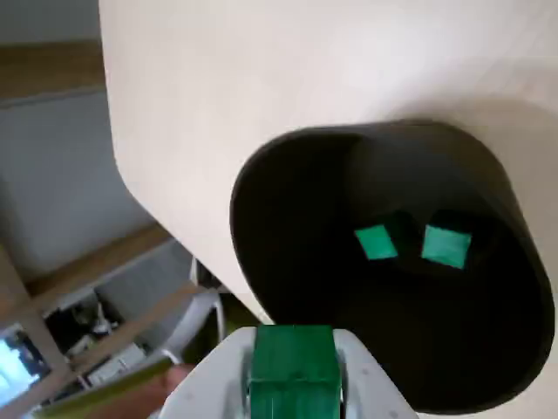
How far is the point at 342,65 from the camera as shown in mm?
179

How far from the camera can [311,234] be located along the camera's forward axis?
0.698ft

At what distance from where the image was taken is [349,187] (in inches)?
8.37

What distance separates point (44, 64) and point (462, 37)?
2.137ft

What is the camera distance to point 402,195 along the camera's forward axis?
7.64 inches

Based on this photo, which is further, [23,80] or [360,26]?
[23,80]

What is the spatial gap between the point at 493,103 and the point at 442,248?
7.6cm

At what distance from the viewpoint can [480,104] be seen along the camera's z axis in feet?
0.46

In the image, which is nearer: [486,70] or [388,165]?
[486,70]

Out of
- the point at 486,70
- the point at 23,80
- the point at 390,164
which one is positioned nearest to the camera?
the point at 486,70

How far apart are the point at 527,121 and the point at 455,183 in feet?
0.15

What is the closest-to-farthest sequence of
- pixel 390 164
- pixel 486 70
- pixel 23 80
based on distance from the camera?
pixel 486 70 → pixel 390 164 → pixel 23 80

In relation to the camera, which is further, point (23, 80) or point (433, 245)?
point (23, 80)

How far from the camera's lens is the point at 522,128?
0.13 m

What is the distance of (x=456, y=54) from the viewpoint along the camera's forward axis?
13.9 cm

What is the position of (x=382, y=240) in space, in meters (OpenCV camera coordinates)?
(0.083, 0.007, 0.196)

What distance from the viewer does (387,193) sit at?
0.20m

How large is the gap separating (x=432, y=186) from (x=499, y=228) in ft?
0.13

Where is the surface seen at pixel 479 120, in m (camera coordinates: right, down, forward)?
(0.108, -0.052, 0.145)

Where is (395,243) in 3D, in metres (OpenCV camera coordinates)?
(0.089, 0.009, 0.192)

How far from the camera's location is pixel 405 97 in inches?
6.43

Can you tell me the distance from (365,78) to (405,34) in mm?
28

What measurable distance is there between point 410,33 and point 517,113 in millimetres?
62
